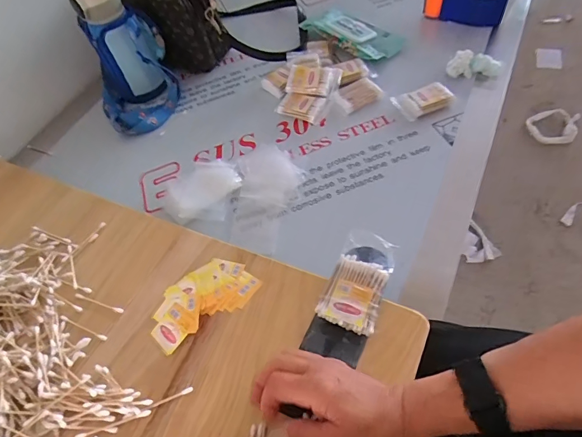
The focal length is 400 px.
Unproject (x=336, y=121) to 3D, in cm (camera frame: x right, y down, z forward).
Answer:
(7.8, -16.4, 67.8)

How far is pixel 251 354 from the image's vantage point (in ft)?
1.35

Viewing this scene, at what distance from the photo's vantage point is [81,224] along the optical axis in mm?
551

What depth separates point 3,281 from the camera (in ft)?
1.56

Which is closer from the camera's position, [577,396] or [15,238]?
[577,396]

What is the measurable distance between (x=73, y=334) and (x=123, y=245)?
12.3cm

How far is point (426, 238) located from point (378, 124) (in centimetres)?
22.4

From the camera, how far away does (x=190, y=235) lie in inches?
20.36

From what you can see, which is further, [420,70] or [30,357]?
[420,70]

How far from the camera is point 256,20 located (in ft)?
3.01

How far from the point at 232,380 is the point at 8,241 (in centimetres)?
39.6

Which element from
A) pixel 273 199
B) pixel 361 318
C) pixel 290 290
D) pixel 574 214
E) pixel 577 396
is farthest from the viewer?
pixel 574 214

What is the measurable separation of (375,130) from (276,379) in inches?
17.61

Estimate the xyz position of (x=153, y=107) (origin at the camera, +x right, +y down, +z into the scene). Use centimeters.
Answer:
(-26.6, -21.5, 77.1)

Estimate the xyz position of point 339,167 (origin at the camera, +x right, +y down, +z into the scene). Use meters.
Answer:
(0.077, -0.080, 0.622)

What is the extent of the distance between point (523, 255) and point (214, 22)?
88.5cm

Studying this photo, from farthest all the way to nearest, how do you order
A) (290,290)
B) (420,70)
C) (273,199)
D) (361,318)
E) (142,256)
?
(420,70) → (273,199) → (142,256) → (290,290) → (361,318)

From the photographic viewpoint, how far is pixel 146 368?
41.9cm

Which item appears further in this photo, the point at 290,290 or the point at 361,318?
the point at 290,290

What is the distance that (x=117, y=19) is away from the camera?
2.176ft

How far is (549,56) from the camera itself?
54.32 inches

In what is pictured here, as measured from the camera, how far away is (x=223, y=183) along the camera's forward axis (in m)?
0.62

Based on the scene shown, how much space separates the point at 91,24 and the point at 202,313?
54.6cm
